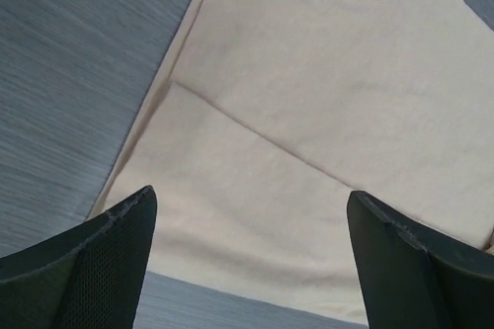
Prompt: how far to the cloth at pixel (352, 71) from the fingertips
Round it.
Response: 21 cm.

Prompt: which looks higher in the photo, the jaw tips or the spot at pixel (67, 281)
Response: The jaw tips.

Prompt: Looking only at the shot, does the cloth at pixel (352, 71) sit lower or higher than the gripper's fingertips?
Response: Higher.

